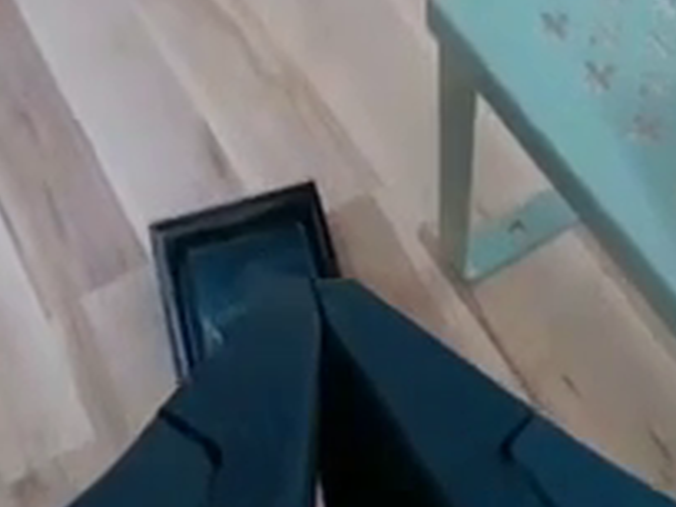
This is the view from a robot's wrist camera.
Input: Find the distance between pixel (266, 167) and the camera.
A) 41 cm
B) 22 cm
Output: A
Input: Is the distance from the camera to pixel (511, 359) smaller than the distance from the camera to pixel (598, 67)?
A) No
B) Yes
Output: A
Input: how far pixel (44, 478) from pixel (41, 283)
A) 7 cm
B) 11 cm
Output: A
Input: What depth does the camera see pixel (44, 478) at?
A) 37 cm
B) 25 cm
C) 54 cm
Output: A
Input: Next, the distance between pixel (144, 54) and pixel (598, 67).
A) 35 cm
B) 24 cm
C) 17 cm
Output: B
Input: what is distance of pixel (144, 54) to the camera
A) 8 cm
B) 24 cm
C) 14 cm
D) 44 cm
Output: D
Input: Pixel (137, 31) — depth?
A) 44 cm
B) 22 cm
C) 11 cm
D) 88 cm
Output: A
